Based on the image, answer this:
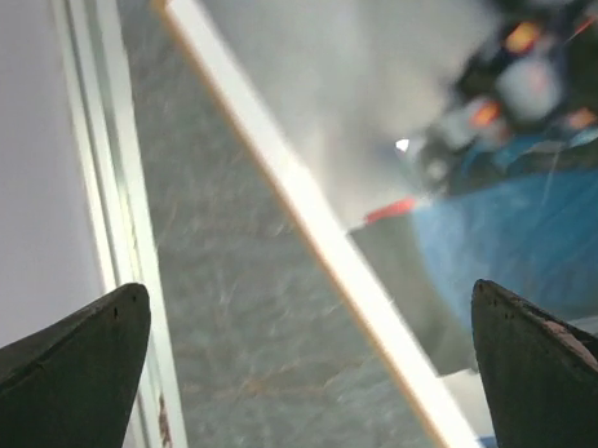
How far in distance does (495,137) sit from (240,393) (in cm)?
20.5

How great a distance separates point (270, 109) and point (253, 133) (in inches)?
0.60

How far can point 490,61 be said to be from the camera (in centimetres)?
23.2

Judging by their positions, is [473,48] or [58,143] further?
[58,143]

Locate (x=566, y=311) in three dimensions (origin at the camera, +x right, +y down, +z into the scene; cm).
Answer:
(12.2, 4.0, 25.1)

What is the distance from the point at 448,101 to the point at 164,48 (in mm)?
145

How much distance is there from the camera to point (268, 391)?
0.33 m

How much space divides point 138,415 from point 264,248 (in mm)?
178

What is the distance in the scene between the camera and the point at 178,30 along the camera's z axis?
0.896ft

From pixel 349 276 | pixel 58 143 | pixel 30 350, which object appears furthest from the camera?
pixel 58 143

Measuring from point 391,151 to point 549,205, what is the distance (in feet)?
0.24

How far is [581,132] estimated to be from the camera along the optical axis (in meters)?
0.23

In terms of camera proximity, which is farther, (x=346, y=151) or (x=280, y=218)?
(x=280, y=218)

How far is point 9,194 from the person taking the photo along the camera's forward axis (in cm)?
32.9

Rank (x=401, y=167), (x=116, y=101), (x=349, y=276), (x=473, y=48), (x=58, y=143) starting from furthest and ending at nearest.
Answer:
(x=58, y=143)
(x=116, y=101)
(x=349, y=276)
(x=401, y=167)
(x=473, y=48)

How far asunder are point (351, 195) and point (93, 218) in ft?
0.67

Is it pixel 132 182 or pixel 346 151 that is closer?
pixel 346 151

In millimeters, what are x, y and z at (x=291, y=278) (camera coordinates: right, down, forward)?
(-4, 29, 299)

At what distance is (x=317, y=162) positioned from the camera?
0.888 feet

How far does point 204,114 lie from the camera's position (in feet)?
0.94

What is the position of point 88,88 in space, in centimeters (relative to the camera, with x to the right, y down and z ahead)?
(-13.2, -8.5, 35.4)

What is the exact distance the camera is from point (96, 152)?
0.37 metres

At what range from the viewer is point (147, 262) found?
1.082 feet
